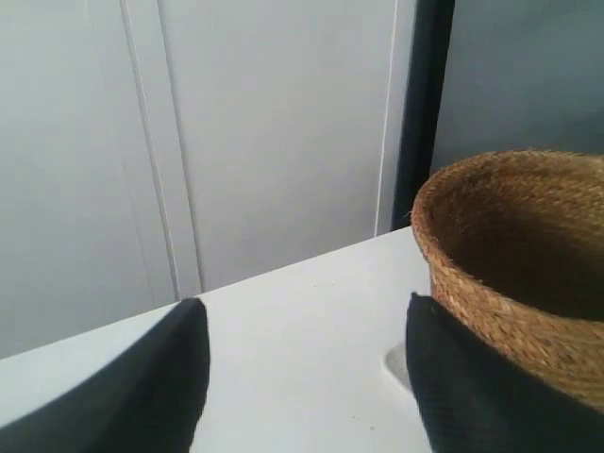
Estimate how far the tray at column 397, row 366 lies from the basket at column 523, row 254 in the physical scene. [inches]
Approx. 7.6 inches
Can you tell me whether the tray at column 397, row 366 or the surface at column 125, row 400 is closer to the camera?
The surface at column 125, row 400
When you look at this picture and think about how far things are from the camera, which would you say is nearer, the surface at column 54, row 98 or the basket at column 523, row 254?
The basket at column 523, row 254
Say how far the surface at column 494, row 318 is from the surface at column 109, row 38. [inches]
Approx. 22.5 inches
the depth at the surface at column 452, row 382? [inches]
Approx. 3.6 inches
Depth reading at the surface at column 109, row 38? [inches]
Approx. 24.5 inches
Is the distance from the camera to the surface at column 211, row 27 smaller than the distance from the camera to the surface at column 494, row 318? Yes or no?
No
